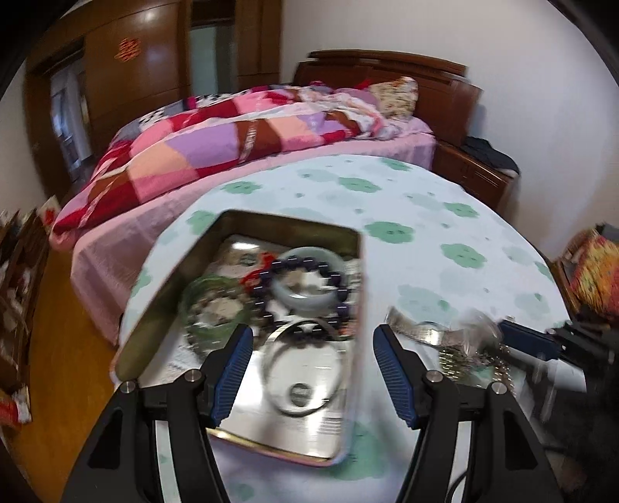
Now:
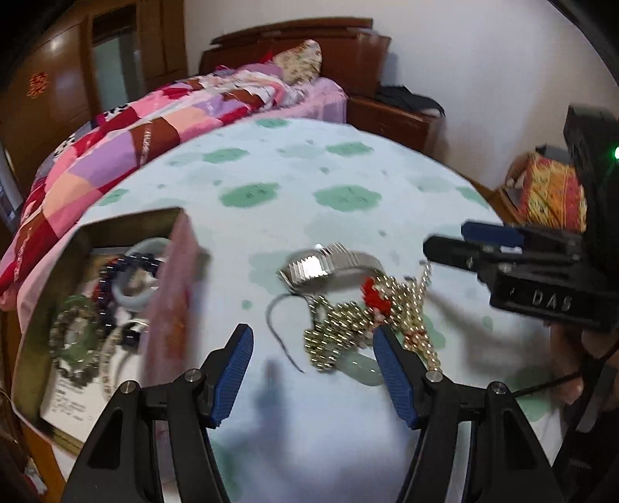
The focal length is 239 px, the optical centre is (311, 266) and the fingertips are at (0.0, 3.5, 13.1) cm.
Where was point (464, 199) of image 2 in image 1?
[540, 273]
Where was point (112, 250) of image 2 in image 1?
[254, 241]
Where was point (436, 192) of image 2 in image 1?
[521, 263]
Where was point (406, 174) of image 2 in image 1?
[501, 243]
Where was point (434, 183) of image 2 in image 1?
[520, 255]
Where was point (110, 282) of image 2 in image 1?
[272, 275]
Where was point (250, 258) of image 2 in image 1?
[400, 288]
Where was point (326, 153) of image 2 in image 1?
[444, 209]
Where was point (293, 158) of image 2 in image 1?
[419, 206]
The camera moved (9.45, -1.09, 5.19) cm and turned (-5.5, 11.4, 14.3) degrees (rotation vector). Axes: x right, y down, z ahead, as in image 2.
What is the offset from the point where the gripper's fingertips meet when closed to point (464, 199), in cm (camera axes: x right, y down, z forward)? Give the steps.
Same point in image 1: (540, 273)
Lens distortion: too large to triangulate
Depth ≈ 24.7 cm
Right of the camera ≈ 19.3 cm
Down from the camera ≈ -8.5 cm
From the fingertips = (right, down, depth) - fingertips = (19.3, -8.5, 24.7) - (0.0, 3.5, 13.1) = (19.3, -12.0, 11.6) cm
Would closing now pinch that exact spot? no
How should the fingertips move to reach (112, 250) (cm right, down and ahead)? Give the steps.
Same point in image 1: (254, 241)
Lens distortion: too large to triangulate
Depth ≈ 18.6 cm
Right of the camera ≈ -21.2 cm
Down from the camera ≈ -1.7 cm
From the fingertips = (right, down, depth) - fingertips = (-21.2, -1.7, 18.6) - (0.0, 3.5, 13.1) = (-21.2, -5.2, 5.5) cm
Would closing now pinch that exact spot? no
